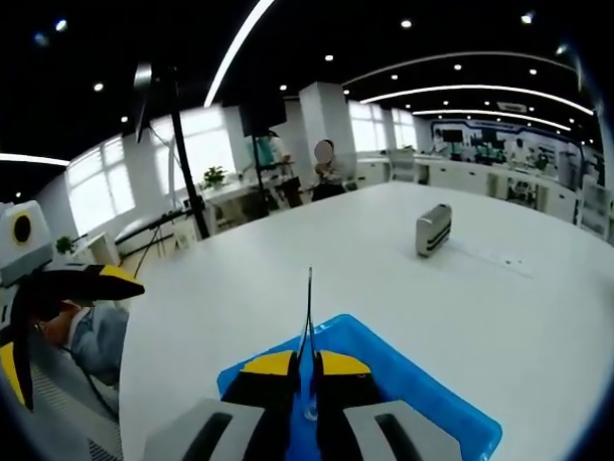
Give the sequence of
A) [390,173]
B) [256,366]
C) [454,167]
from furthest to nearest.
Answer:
[390,173], [454,167], [256,366]

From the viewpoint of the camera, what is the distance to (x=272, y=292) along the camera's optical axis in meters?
0.303

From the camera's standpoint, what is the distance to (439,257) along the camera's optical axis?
1.029 feet

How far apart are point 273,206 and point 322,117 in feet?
7.472

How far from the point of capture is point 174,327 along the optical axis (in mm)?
241

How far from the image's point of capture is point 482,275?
0.786 feet

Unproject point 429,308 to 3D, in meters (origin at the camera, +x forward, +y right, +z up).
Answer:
(0.214, 0.149, -0.091)

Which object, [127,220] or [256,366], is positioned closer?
[256,366]

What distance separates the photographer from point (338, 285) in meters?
0.296

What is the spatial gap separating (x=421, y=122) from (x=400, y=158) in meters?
4.465

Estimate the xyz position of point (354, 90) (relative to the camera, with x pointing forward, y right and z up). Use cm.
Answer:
(427.7, 116.3, 345.9)

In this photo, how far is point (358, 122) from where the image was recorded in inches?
193.47

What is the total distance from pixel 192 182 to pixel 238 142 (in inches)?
145.75

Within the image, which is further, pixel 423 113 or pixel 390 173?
pixel 423 113

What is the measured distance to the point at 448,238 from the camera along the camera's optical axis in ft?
1.173

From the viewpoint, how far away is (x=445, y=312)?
200mm

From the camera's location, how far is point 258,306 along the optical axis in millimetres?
276

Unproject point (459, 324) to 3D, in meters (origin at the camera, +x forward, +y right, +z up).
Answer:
(0.176, 0.173, -0.101)

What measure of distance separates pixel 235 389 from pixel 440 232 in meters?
0.378

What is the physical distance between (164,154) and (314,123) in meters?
2.911

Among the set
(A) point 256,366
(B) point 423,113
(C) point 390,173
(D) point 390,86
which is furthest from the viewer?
(B) point 423,113

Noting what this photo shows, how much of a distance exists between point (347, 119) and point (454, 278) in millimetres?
4318

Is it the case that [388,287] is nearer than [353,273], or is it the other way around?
[388,287]
